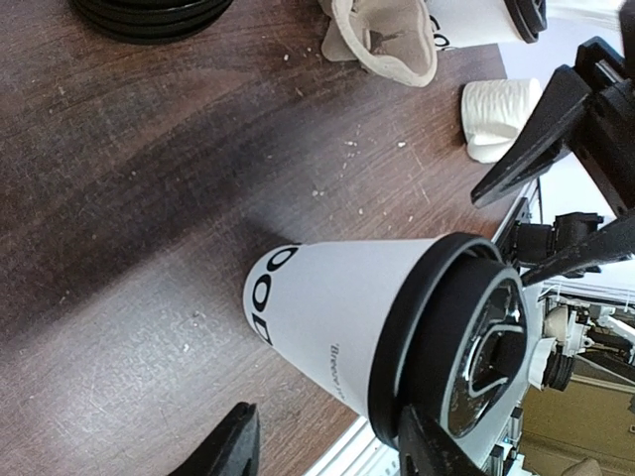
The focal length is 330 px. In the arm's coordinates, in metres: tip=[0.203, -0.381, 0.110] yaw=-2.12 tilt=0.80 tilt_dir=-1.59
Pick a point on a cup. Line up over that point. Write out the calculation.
Cup: at (387, 322)
Where the gripper would land: (204, 337)
Error right in the image ≈ 0.014 m
Error up in the image ≈ 0.031 m
Image right, in the arm's axes = (cos(yaw), sin(yaw)) = (cos(-2.12), sin(-2.12)) = (-0.522, -0.853)
Image up, in the arm's axes = (-sin(yaw), cos(yaw)) = (0.853, -0.522)
Move = error right * image right + error up * image up = 0.014 * (-0.522, -0.853) + 0.031 * (0.853, -0.522) = (0.019, -0.028) m
New position = tip + move = (0.203, -0.381) + (0.019, -0.028) = (0.222, -0.409) m
Distance to move = sqrt(0.019^2 + (-0.028)^2) = 0.034 m
Already lined up (within 0.02 m)? 0.034 >= 0.02, so no
